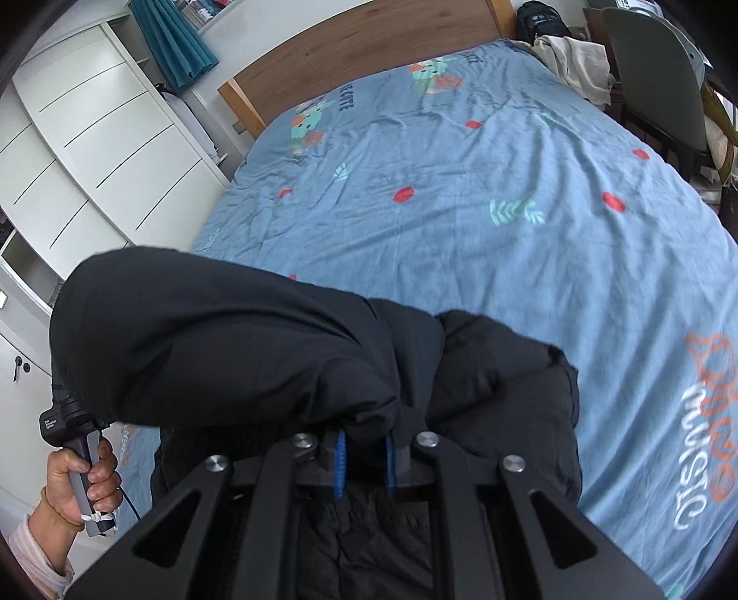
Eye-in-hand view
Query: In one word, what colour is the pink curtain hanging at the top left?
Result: Teal
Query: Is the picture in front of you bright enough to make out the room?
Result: Yes, it's evenly lit and clear.
Query: how far is the spot at pixel (576, 299) from the bed at pixel (461, 221) in real life
(in m)
Result: 0.200
Query: How far into the scene is the bed at pixel (461, 221), counting from the camera, in m?
Result: 0.381
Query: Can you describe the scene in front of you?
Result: I'm looking at a bedroom with a bed covered in a patterned sheet, and my gripper is holding a dark, padded garment above it. A person's hand on the left grips a handheld device. There are cabinets on the left and a chair near the far right corner.
